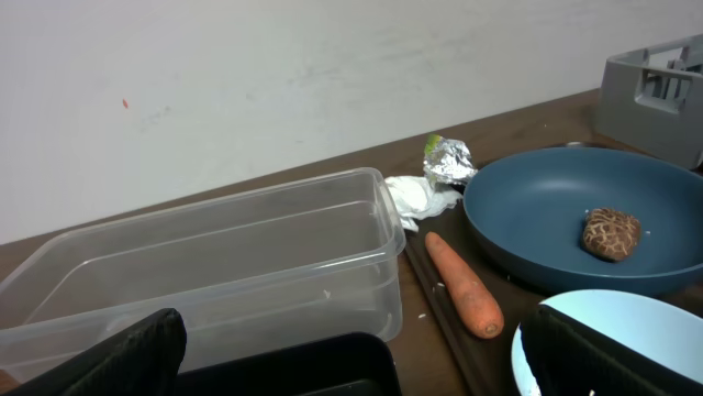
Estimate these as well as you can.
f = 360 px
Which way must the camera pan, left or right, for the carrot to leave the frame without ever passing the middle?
left

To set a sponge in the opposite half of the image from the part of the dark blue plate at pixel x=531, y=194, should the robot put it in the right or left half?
left

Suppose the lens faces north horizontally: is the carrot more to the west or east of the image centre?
east

